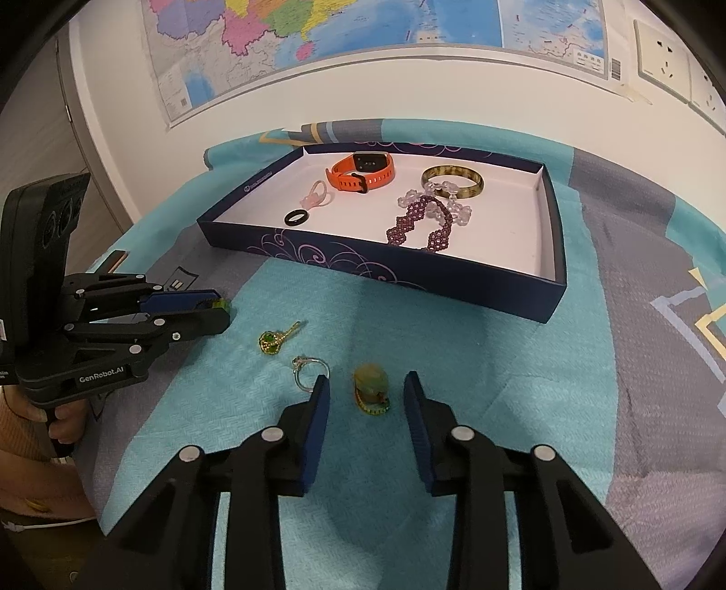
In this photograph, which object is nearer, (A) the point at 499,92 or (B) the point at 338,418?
(B) the point at 338,418

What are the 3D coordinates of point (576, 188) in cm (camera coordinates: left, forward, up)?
(-26.0, 24.4, 15.4)

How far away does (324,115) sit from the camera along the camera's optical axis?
0.35 m

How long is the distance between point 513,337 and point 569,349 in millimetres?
35

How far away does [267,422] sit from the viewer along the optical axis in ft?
0.41

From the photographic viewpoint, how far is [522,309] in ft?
0.45

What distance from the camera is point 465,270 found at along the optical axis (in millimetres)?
135

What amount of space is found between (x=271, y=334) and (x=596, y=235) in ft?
0.89

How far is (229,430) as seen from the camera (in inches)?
4.87

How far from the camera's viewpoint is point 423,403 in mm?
95

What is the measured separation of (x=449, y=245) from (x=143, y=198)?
4.314ft

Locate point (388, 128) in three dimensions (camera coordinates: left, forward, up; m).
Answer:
(-0.032, 0.315, 0.249)

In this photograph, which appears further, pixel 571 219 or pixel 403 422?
pixel 571 219

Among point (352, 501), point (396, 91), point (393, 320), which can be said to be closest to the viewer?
point (352, 501)

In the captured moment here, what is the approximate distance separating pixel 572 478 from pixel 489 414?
62 mm

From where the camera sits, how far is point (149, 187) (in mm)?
763

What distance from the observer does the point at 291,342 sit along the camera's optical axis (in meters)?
0.15
